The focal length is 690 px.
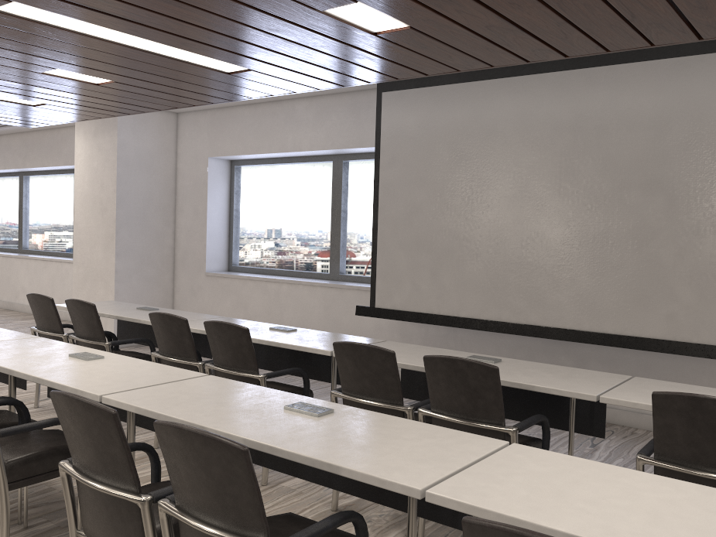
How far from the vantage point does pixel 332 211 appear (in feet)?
25.4

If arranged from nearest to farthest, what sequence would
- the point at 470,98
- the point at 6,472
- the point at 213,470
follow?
the point at 213,470, the point at 6,472, the point at 470,98

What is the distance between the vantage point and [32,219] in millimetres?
11777

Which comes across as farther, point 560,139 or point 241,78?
point 560,139

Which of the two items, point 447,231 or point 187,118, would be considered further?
point 187,118

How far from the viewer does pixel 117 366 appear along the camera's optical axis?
3364 millimetres

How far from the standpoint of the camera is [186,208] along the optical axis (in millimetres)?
8684

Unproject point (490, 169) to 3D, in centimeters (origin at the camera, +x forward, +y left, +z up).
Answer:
(549, -106, 80)

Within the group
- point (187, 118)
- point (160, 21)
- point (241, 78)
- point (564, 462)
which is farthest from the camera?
point (187, 118)

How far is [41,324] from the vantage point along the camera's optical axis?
5275 millimetres

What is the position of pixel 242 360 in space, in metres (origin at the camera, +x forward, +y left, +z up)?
(3.98, 0.67, -0.53)

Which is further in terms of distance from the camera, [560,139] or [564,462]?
[560,139]

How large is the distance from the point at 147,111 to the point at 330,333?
272 cm

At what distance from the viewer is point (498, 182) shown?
5451 millimetres

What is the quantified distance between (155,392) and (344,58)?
7.04ft

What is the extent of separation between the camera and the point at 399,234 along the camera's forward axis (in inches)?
237

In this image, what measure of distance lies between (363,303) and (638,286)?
294 centimetres

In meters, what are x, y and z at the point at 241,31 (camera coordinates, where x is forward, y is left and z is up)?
(3.41, 0.58, 1.19)

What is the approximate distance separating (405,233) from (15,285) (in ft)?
26.7

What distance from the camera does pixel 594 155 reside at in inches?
197

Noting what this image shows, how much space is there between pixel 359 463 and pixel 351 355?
53.4 inches

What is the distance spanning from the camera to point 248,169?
8600 millimetres

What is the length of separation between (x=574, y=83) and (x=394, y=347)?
2462mm
